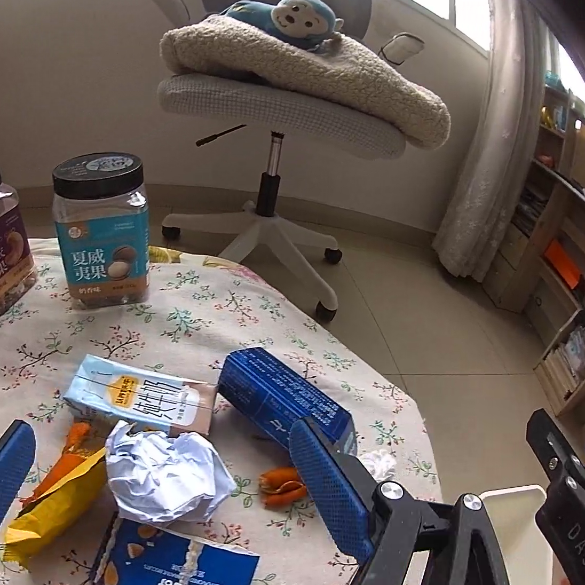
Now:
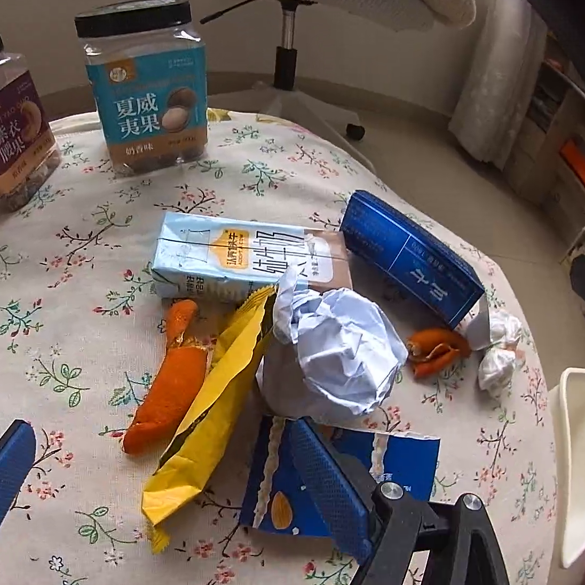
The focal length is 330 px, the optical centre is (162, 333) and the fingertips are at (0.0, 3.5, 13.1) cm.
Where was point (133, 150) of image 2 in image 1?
[85, 290]
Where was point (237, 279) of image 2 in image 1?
[119, 415]
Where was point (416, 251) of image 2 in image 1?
[274, 405]
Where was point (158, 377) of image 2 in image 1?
[52, 470]
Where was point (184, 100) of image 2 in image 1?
[126, 256]
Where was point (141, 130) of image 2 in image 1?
[91, 276]
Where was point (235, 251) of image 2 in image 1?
[124, 393]
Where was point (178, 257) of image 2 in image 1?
[83, 391]
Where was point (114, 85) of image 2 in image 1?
[71, 240]
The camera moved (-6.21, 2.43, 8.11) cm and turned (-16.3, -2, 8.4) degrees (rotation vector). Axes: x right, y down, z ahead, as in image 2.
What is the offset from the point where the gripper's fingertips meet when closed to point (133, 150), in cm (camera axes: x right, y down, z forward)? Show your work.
Match in image 1: (85, 290)
Lens distortion: large, but it mostly cancels out here
Corrected for the turn = (85, 290) rotated by (16.3, 2, -8.4) degrees = (79, 201)
Parallax in x = 79 − 133 = -54 px
Pixels from centre = 79 − 162 = -83 px
Depth = (focal length × move right − pixels from centre × move ahead) / parallax = (330 × (-6.21) − (-83) × 8.11) / (-54) = (-2049.3 − (-673.13)) / (-54) = -1376.17 / (-54) = 25.5 cm
Right of the camera ≈ -2.5 cm
Down from the camera ≈ -16.0 cm
From the fingertips = (right, down, depth) − fingertips = (-2.5, -16.0, 25.5) − (0.0, 3.5, 13.1) = (-2.5, -19.5, 12.4) cm
Would the fingertips close on that exact spot? no
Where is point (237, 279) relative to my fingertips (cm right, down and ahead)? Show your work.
Match in image 1: (119, 415)
Lens distortion: small
Corrected for the turn = (119, 415) rotated by (16.3, 2, -8.4) degrees = (137, 324)
Parallax in x = 137 − 237 = -100 px
Pixels from centre = 137 − 162 = -25 px
Depth = (focal length × move right − pixels from centre × move ahead) / parallax = (330 × (-6.21) − (-25) × 8.11) / (-100) = (-2049.3 − (-202.75)) / (-100) = -1846.55 / (-100) = 18.5 cm
Right of the camera = (x − centre x) × depth / focal length = (237 − 162) × 18.5 / 330 = 4.2 cm
Down from the camera = (y − centre y) × depth / focal length = (279 − 333) × 18.5 / 330 = -3.0 cm
From the fingertips = (right, down, depth) − fingertips = (4.2, -3.0, 18.5) − (0.0, 3.5, 13.1) = (4.2, -6.5, 5.4) cm
Would the fingertips close on that exact spot? no
